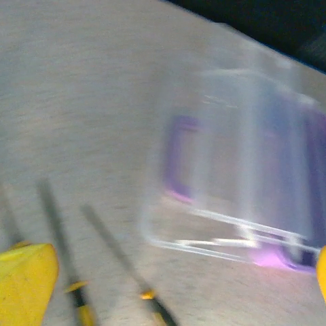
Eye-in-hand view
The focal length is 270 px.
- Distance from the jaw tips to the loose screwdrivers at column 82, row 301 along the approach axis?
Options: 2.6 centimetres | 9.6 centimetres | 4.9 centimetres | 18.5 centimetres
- 9.6 centimetres
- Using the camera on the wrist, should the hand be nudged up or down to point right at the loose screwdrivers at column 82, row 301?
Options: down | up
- down
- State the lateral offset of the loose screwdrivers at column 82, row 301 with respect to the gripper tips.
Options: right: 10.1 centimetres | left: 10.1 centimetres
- left: 10.1 centimetres
